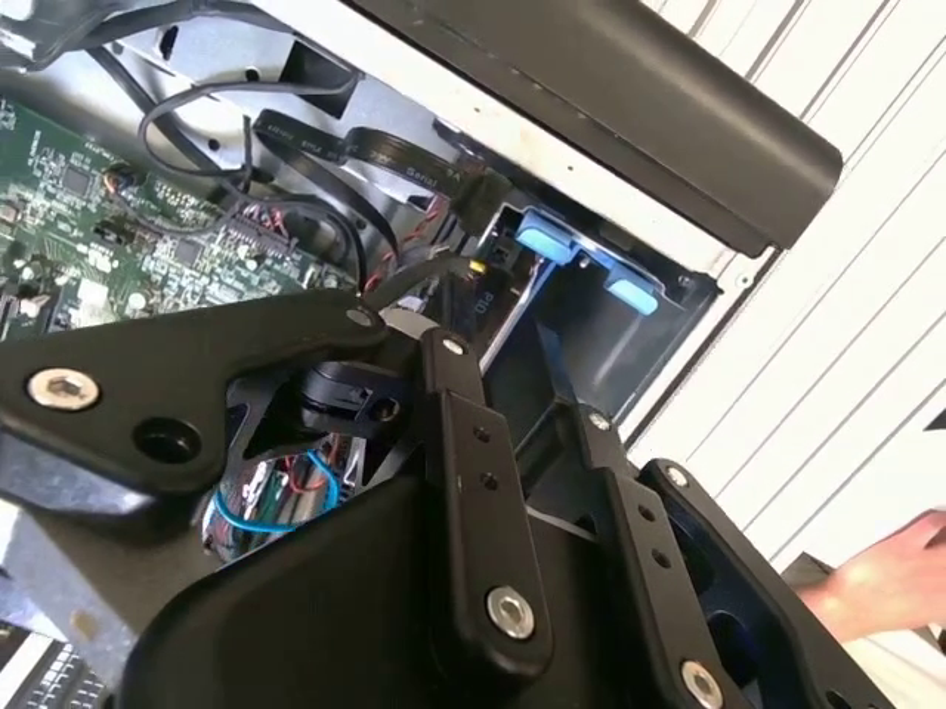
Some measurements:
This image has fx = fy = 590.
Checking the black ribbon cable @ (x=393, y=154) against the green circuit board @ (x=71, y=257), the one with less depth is the black ribbon cable.
